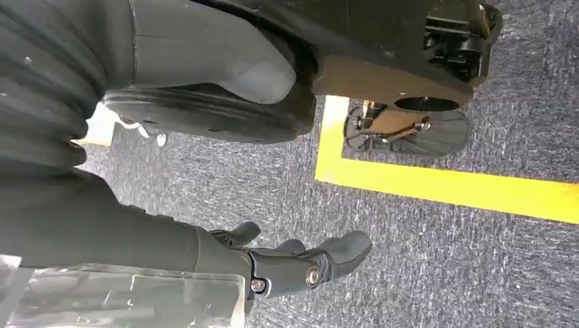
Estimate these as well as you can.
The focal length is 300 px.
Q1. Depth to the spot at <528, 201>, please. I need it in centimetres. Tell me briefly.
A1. The distance from the camera to the spot at <528, 201> is 32.1 cm.

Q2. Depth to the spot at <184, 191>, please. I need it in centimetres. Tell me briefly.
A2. The distance from the camera to the spot at <184, 191> is 69.7 cm.

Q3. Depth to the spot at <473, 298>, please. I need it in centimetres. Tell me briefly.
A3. The distance from the camera to the spot at <473, 298> is 34.3 cm.

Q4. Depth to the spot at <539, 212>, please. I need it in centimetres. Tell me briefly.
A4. The distance from the camera to the spot at <539, 212> is 31.5 cm.

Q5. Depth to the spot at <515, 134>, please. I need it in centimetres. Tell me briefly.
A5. The distance from the camera to the spot at <515, 134> is 33.2 cm.

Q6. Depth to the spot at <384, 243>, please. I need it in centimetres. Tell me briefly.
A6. The distance from the camera to the spot at <384, 243> is 40.8 cm.

